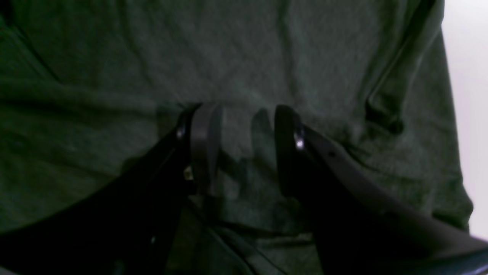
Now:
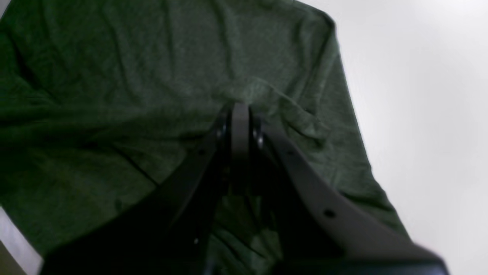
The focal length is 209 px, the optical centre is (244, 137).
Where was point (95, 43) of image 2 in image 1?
out of view
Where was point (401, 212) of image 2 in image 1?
[472, 231]
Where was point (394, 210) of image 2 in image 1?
[465, 227]
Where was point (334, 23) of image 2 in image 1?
out of view
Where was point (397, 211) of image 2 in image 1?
[468, 228]
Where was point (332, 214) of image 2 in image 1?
on the gripper
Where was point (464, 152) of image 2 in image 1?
out of view
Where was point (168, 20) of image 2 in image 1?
out of view
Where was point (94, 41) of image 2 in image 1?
out of view
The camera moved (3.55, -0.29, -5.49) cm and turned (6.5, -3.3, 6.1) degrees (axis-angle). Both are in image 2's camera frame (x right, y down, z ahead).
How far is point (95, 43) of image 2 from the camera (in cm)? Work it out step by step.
Match in image 1: out of view, so can't triangulate
Depth ≈ 20.8 cm
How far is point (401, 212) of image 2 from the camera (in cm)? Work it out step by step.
Match in image 1: (472, 231)
Lens distortion: too large to triangulate
Depth ≈ 17.7 cm
